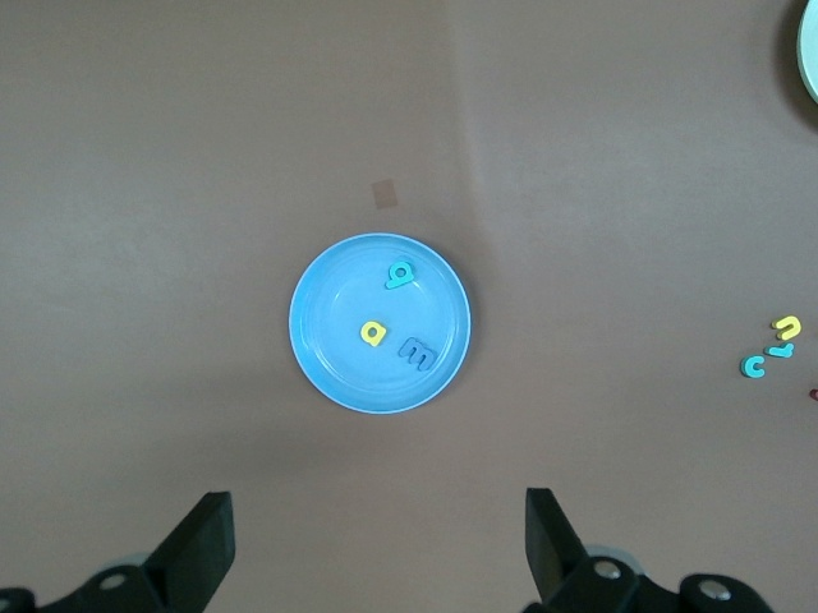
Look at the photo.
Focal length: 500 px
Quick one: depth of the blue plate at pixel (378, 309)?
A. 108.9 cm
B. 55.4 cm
B
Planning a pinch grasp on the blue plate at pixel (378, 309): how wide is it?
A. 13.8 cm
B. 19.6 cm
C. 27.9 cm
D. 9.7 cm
B
